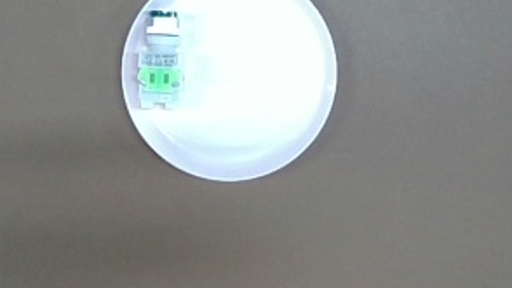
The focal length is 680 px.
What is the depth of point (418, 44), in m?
0.590
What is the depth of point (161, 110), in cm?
59.1
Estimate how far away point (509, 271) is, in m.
0.616
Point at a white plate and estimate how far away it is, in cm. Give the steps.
Pixel: (256, 54)
Edges: (122, 73), (335, 73)
Size in the image = 335 - 122 = 213 px
Physical size: about 18.3 cm
Distance from the camera = focal length * physical size / size in the image = 680 * 18.3 / 213 = 58.4 cm
